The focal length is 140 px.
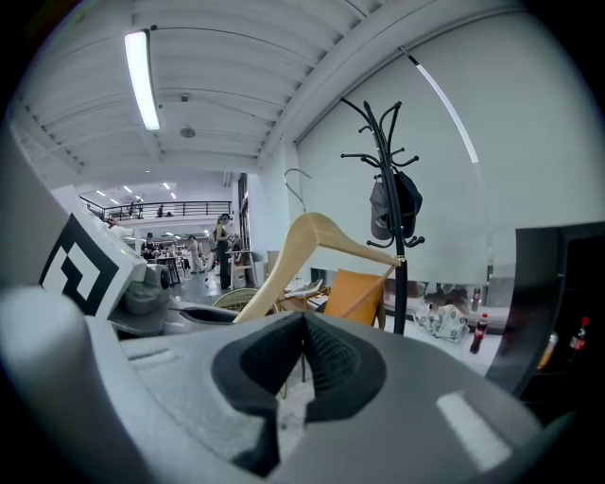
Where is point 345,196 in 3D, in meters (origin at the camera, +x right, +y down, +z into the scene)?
(0.395, -0.429, 1.288)

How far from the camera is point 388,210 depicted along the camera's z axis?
577 millimetres

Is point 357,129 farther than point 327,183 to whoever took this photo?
No

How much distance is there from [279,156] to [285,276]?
7.515ft

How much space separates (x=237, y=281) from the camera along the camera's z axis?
2743 mm

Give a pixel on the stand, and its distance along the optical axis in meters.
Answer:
(394, 199), 0.502 meters

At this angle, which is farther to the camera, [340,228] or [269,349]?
[340,228]

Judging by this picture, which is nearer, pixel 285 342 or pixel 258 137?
pixel 285 342

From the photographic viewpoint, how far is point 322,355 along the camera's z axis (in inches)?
3.06

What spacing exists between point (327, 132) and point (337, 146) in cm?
29.9

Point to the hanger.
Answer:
(317, 237)

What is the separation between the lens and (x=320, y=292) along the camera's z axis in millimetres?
1117

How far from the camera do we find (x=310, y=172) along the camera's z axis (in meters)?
1.725

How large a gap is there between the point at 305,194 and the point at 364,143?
0.966 m

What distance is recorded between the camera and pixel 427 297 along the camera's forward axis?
37.69 inches

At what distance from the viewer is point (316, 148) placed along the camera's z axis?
159.4 centimetres

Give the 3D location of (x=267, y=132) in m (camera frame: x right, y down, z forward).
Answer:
(-0.610, -1.864, 2.070)

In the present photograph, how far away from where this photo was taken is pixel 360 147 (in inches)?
42.76

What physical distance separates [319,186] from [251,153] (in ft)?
6.395
